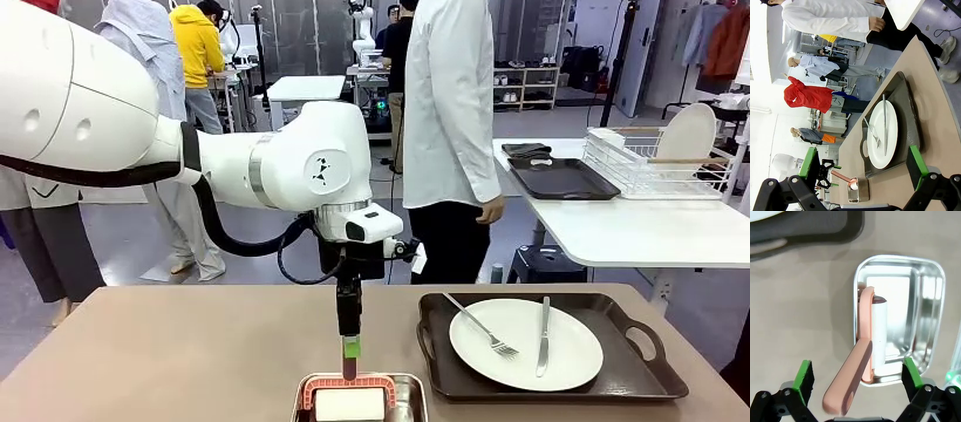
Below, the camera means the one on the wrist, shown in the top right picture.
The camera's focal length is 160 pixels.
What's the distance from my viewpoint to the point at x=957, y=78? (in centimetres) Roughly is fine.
about 120 cm
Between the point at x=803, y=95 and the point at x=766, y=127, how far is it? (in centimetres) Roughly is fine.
about 352 cm
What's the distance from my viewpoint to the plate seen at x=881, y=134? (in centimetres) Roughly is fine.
about 59 cm
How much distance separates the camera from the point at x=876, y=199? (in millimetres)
about 566 mm
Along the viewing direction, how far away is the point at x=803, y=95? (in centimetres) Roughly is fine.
about 256 cm
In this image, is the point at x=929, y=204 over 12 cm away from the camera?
yes
